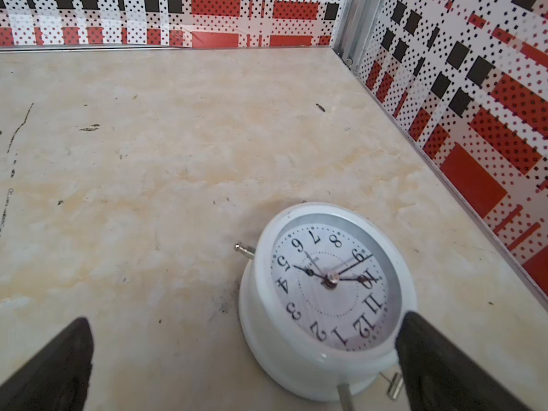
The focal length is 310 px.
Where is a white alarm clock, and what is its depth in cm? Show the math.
Location: (324, 296)
Endpoints: (252, 354), (394, 245)
Apparent span = √((394 - 252)² + (354 - 245)²) = 179 px
Real span ≈ 9.2 cm
Distance = focal length · real span / apparent span = 310 · 9.2 / 179 = 15.9 cm
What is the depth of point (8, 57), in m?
0.35
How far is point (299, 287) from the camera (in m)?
0.15
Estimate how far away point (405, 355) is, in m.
0.08
